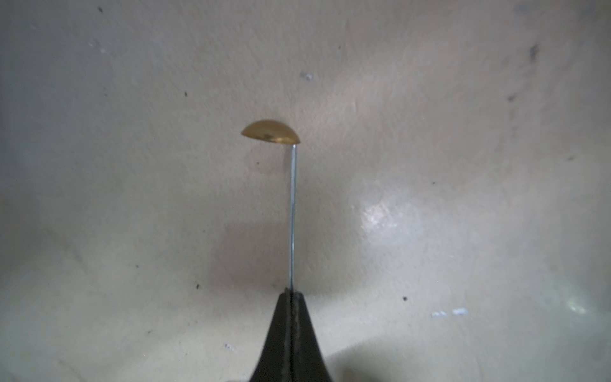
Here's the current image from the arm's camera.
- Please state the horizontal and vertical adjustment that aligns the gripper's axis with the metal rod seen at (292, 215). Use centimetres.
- Shift 0.1 centimetres right and 3.5 centimetres up.
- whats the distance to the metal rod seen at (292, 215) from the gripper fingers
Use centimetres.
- Looks like 3.9 centimetres.
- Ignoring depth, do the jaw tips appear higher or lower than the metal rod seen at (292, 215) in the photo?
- In the photo, the jaw tips appear lower than the metal rod seen at (292, 215).
